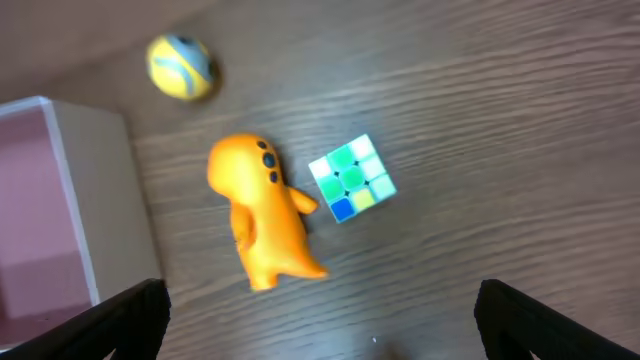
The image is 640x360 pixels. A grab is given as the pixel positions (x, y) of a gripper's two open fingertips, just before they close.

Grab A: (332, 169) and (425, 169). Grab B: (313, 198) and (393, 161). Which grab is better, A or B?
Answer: B

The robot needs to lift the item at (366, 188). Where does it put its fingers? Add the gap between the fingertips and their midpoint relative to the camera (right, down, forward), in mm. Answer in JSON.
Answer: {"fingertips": [[315, 196], [389, 158]], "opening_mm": 76, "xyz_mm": [32, -1, 297]}

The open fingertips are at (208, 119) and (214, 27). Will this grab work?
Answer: No

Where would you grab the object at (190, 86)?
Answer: [[169, 106], [208, 34]]

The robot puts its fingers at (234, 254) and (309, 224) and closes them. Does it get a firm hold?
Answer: Yes

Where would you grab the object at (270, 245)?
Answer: [[228, 232], [299, 183]]

